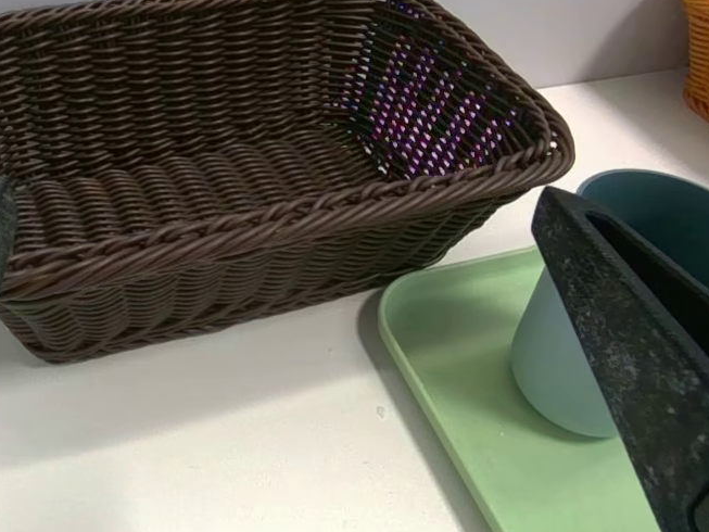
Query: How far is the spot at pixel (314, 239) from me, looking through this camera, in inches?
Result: 11.4 in
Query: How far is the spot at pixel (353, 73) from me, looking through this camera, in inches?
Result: 17.9 in
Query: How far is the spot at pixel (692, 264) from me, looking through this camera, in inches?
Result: 12.6 in
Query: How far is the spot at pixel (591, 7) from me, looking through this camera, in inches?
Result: 21.1 in
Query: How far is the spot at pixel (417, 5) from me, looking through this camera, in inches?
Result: 16.2 in
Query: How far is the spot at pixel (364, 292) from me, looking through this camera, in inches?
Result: 15.3 in
